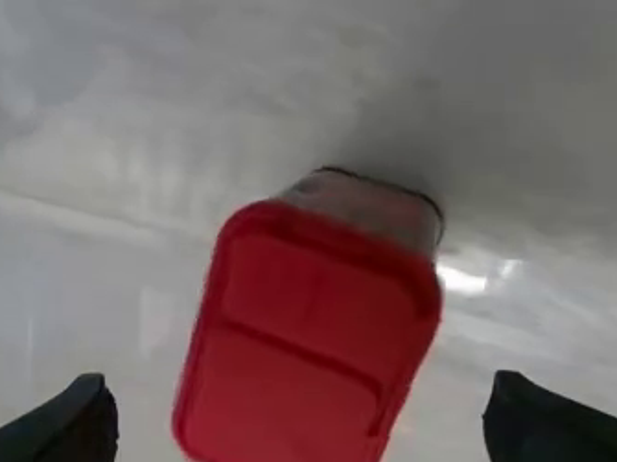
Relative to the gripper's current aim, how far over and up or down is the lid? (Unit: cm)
right: 0.2 cm, then up: 2.0 cm
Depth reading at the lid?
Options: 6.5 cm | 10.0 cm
10.0 cm
